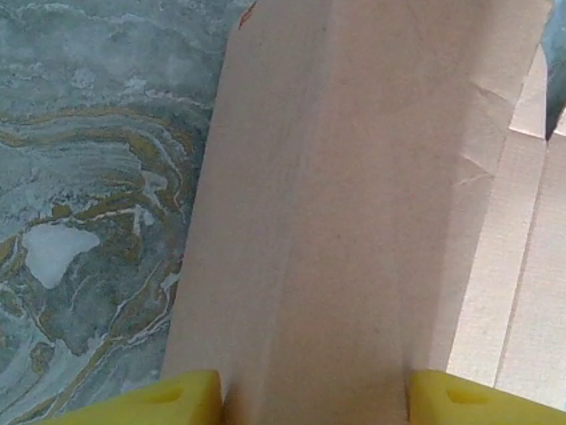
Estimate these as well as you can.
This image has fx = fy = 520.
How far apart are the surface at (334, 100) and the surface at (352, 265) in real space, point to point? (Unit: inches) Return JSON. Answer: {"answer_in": 1.0}
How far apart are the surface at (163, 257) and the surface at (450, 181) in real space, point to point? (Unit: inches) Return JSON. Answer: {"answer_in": 4.5}
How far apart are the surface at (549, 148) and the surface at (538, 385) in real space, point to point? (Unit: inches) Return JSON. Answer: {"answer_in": 4.2}
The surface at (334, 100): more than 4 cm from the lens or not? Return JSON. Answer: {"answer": true}
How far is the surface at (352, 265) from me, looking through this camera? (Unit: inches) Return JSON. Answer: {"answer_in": 3.3}
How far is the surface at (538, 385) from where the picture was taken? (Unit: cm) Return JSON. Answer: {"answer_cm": 23.1}
